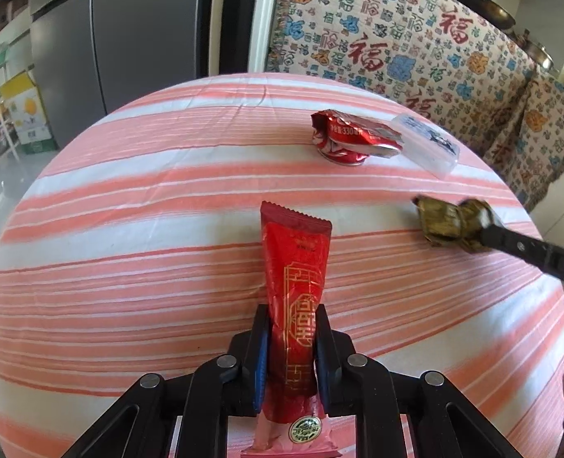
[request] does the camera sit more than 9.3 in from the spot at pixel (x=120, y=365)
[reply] No
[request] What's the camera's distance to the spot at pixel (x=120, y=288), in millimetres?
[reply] 124 mm
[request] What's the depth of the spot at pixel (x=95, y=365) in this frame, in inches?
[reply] 3.7 in
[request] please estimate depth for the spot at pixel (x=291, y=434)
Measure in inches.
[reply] 2.9 in
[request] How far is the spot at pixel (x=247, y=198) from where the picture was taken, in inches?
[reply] 7.1 in
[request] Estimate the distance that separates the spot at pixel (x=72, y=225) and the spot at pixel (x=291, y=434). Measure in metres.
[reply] 0.191 m
